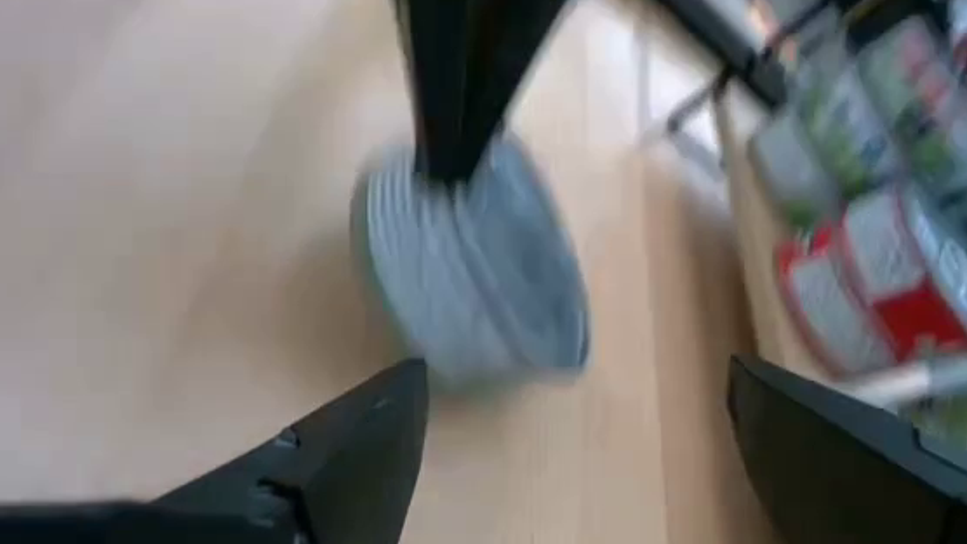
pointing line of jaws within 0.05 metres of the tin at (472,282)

Yes

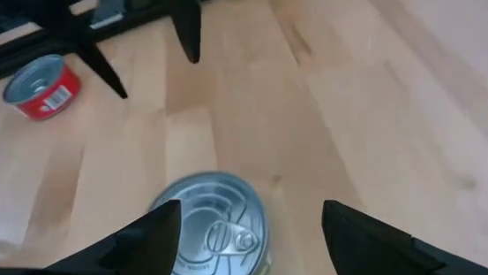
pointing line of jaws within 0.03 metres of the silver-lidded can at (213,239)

No

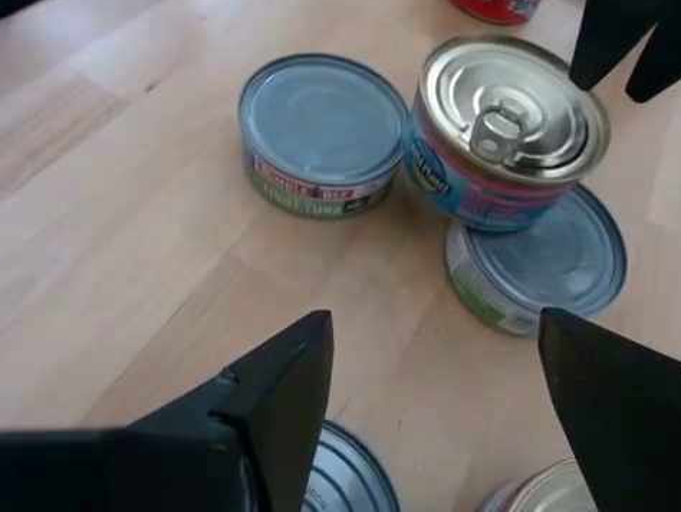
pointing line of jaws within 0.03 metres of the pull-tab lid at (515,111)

No

